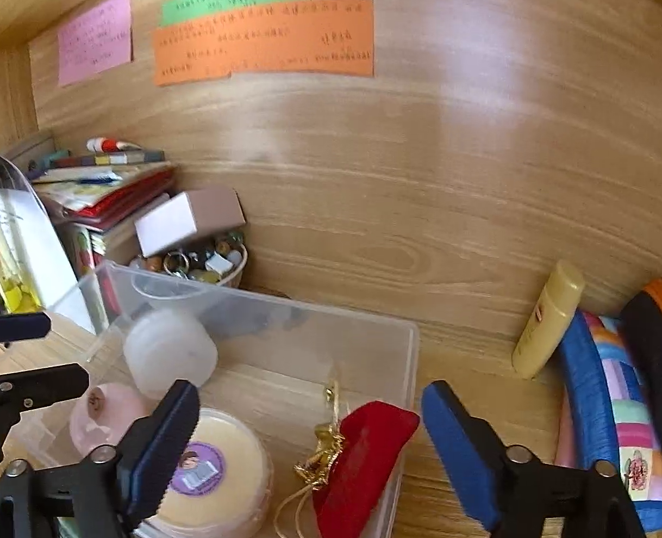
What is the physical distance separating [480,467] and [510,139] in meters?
0.228

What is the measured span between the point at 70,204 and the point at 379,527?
29.5 centimetres

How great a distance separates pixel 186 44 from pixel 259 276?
0.802 ft

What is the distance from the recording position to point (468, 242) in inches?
10.34

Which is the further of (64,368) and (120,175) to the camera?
(120,175)

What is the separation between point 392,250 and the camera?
28.8 cm

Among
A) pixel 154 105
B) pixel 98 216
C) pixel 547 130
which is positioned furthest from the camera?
pixel 154 105

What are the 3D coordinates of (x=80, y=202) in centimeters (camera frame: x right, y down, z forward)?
(-19.6, -5.8, 20.9)

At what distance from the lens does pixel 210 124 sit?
0.898 feet

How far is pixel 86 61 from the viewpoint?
0.839ft

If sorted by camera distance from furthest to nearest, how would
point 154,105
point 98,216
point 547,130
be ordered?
point 154,105, point 98,216, point 547,130

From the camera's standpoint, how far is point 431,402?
0.331ft

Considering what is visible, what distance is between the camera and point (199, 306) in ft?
0.761

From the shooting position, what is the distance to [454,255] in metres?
0.272

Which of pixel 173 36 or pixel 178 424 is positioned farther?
pixel 173 36

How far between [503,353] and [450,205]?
14.4 centimetres

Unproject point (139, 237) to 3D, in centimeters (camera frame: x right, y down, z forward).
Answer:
(-16.9, -3.1, 26.4)

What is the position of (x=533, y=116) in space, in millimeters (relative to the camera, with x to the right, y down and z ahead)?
(149, -115, 196)

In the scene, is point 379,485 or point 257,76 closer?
point 379,485

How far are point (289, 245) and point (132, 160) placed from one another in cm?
17.4

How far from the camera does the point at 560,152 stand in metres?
0.201

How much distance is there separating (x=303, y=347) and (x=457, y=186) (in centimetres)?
16.8

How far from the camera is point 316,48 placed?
217 millimetres
